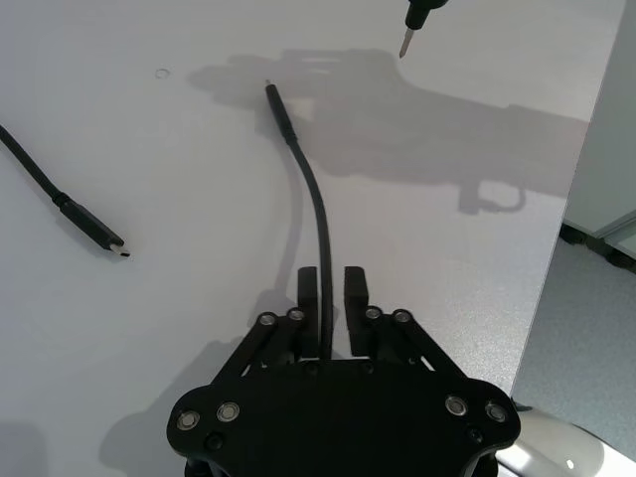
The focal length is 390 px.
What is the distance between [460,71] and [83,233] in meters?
0.292

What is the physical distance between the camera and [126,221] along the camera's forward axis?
178 millimetres

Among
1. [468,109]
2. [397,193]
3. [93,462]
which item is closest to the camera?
[93,462]

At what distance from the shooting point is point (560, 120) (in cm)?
31.5

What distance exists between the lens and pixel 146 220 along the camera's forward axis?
181mm

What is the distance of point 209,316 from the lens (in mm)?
168

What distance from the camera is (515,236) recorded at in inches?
9.62

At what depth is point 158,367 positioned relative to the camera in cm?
15.4

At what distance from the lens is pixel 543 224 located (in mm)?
257

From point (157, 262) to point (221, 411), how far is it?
9.1 centimetres

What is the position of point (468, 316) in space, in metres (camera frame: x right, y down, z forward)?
(0.080, 0.040, 0.207)

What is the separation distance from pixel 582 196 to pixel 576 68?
105.6 centimetres

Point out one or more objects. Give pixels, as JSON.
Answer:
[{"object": "data cable", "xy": [319, 214]}]

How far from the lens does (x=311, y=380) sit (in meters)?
0.112

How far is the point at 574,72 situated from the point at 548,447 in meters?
0.622

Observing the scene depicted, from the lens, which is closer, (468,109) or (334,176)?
(334,176)

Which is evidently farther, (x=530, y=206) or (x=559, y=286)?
(x=559, y=286)

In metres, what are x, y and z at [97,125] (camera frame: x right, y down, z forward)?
(-0.112, -0.058, 0.198)
